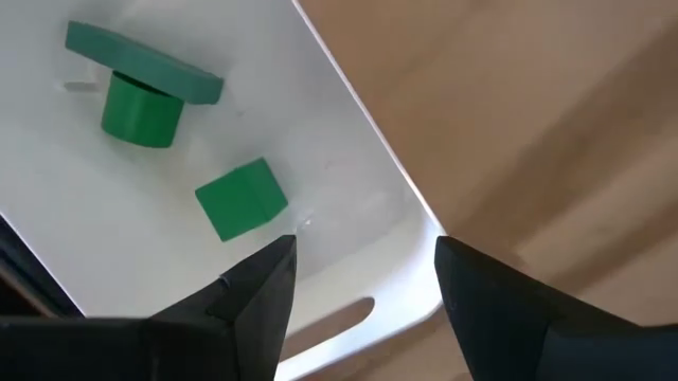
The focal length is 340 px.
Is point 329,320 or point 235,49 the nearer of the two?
point 235,49

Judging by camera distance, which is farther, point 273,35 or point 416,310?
point 416,310

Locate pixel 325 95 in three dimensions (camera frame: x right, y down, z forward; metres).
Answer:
(-0.008, -0.052, 0.182)

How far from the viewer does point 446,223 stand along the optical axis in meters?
0.190

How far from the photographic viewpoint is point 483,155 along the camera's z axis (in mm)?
178

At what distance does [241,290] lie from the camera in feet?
0.225

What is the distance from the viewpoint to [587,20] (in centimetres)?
15.7

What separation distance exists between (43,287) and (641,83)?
0.378 meters

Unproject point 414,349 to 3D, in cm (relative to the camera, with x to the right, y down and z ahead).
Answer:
(4.6, 9.7, 21.3)

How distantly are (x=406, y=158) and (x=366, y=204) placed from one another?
3.4cm

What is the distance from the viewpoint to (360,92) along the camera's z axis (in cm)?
18.0

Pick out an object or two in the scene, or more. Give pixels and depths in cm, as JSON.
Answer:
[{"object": "green cube", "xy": [243, 198], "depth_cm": 18.4}, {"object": "green cylinder", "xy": [143, 114], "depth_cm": 18.0}]

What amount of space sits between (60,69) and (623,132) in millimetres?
302

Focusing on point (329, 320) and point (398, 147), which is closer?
point (398, 147)

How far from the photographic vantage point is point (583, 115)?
6.57 inches

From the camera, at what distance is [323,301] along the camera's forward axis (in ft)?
0.700

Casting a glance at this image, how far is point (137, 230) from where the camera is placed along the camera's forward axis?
0.212 meters

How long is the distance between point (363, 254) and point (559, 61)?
0.460ft
